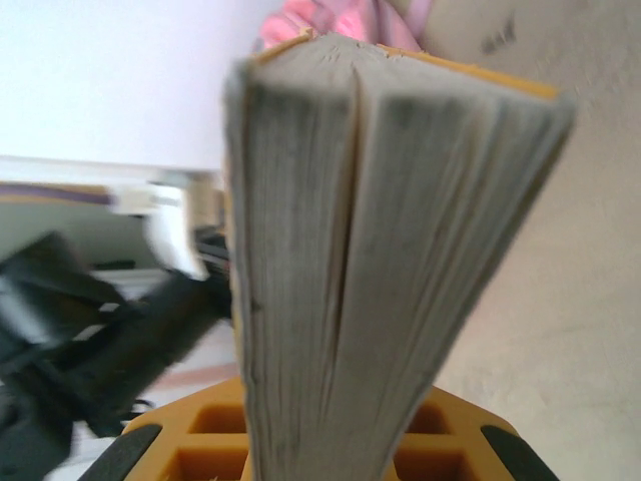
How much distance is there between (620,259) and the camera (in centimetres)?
22.2

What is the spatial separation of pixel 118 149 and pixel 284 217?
30.07 inches

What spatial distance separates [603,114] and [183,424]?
10.68 inches

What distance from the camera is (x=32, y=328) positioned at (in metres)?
0.225

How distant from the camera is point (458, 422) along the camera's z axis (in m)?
0.064

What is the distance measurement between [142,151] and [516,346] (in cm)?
68.8

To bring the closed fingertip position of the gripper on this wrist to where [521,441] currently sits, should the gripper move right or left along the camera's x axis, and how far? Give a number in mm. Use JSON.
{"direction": "right", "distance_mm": 30}

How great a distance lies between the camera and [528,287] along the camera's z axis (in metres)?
0.271

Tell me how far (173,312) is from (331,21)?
0.350 metres

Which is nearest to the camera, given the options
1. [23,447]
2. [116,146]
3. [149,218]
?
[23,447]

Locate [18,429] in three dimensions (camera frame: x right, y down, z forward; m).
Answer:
(-0.166, 0.106, 0.217)

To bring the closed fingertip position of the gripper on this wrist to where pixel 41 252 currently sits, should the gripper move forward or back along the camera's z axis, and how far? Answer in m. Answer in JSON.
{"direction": "forward", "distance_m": 0.132}

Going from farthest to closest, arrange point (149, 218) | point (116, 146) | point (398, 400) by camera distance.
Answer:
point (116, 146)
point (149, 218)
point (398, 400)

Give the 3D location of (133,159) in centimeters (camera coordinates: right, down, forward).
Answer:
(-34.6, -14.7, 73.6)

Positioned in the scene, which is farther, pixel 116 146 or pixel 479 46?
pixel 116 146

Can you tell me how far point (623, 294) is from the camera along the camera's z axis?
22.1cm

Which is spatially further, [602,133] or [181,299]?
[181,299]

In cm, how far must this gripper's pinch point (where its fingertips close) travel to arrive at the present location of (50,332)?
20.6

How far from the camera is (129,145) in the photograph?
70.6 centimetres

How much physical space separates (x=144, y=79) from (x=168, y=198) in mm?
439

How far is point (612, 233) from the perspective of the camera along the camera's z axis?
226 mm

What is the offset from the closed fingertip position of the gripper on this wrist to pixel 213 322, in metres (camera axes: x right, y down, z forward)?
(-0.079, 0.029, 0.202)

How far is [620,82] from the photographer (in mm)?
221

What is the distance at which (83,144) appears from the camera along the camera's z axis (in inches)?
26.50

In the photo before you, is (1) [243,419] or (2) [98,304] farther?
(2) [98,304]

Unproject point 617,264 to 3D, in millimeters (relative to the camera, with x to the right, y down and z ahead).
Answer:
(171, 15, 223)

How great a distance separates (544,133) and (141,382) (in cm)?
27.7
